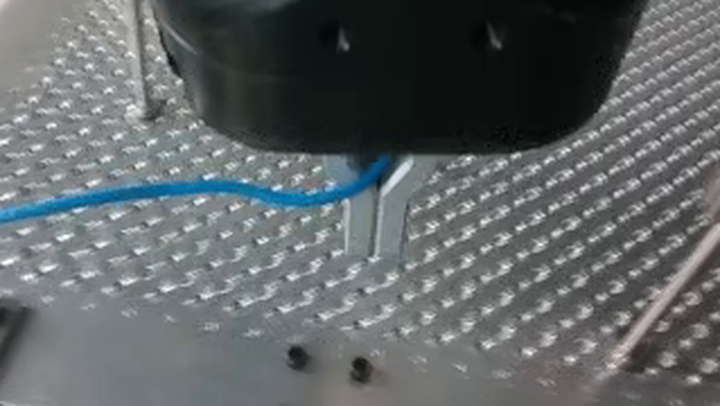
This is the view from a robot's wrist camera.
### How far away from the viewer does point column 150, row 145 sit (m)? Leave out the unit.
0.405

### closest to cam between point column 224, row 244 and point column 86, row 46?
point column 224, row 244

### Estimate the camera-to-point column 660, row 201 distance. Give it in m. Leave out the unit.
0.423

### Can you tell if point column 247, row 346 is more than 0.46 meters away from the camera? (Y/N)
N

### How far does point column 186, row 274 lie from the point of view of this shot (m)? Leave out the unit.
0.345

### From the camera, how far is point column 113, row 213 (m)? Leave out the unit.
0.365

